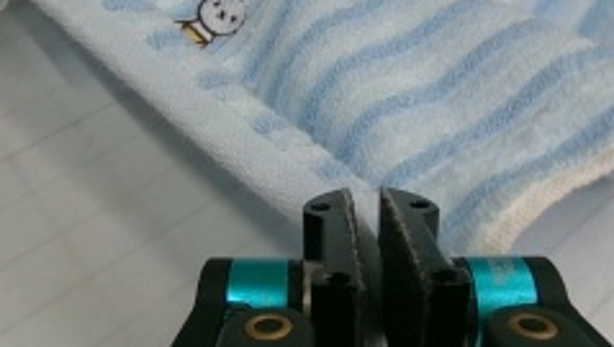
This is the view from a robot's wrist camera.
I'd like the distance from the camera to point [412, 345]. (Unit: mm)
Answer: 78 mm
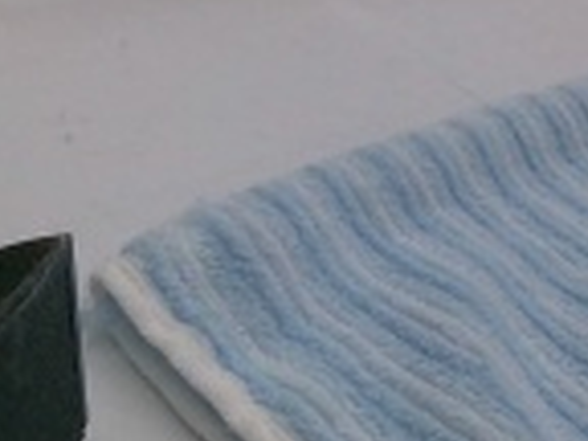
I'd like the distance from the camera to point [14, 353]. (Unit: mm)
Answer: 81 mm
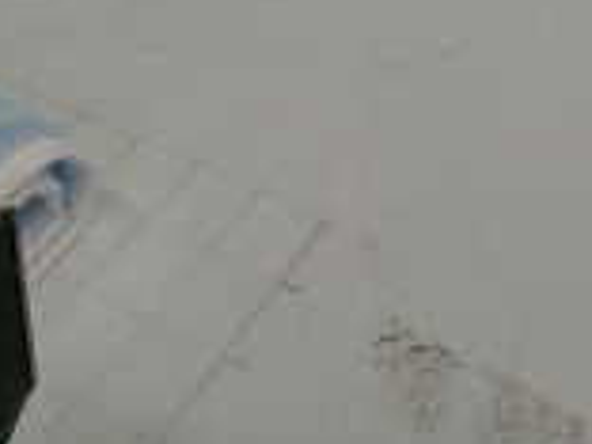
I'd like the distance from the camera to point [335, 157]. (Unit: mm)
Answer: 221 mm
